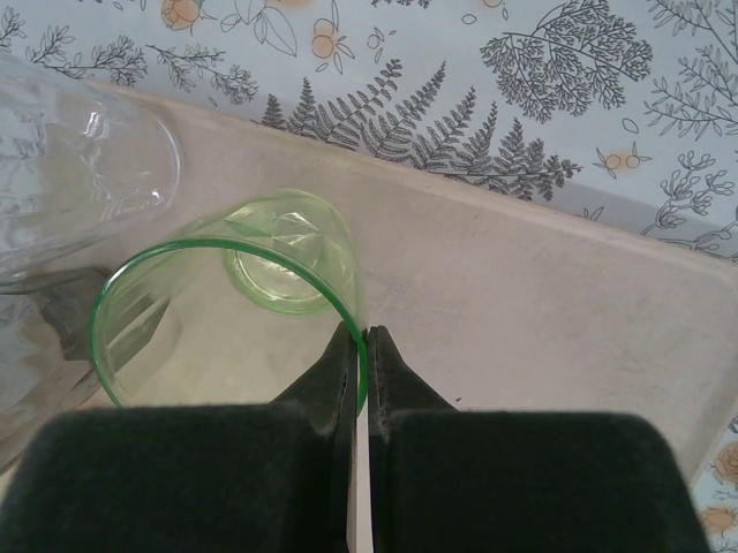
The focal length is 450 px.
Between the point at <631, 81> and the point at <159, 229>, the one that comes first in depth is the point at <631, 81>.
The Euclidean distance from the point at <647, 294> to the point at <159, 229> measures 26 centimetres.
The depth of the point at <647, 294> is 23 centimetres.
